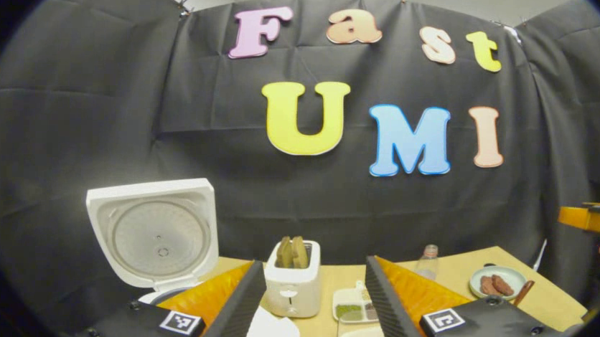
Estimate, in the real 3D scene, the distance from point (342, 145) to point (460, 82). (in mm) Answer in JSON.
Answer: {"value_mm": 682}
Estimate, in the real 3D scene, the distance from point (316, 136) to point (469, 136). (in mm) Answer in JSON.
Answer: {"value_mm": 707}
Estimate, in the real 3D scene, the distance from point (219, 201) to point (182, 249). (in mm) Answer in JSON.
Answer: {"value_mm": 548}
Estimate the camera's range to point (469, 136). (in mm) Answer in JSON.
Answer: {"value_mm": 826}
